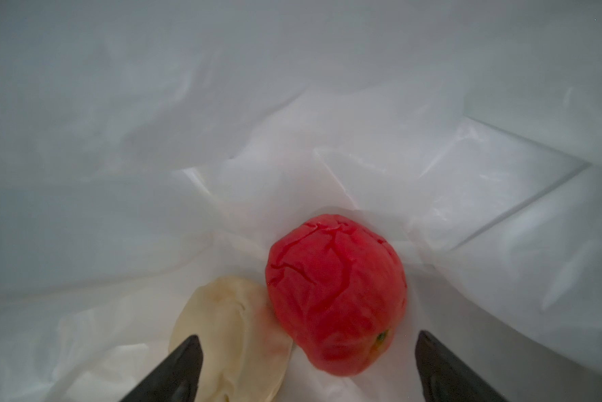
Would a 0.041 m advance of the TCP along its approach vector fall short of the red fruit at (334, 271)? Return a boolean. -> false
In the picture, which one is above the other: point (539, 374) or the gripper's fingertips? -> the gripper's fingertips
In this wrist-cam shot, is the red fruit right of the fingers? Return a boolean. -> true
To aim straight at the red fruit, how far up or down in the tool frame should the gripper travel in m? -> up: 0.010 m
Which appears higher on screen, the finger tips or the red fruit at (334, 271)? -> the red fruit at (334, 271)
